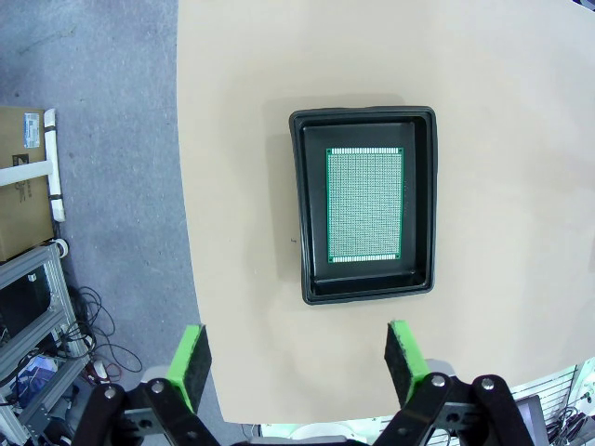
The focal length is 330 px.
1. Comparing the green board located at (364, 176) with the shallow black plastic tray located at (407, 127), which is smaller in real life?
The green board
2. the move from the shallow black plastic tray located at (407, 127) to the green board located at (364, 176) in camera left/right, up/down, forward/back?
1.7 inches to the left, then 1.9 inches down, then 0.6 inches forward
